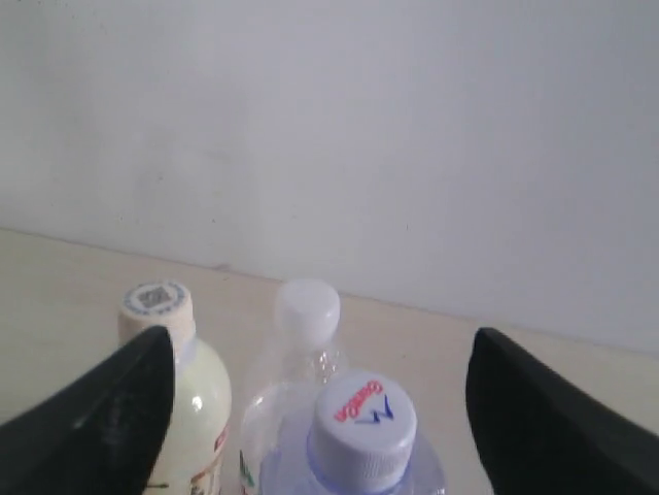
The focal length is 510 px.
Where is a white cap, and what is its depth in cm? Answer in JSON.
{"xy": [362, 435], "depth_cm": 15.1}
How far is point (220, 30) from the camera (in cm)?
49.1
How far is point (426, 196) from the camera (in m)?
0.535
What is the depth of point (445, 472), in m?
0.408
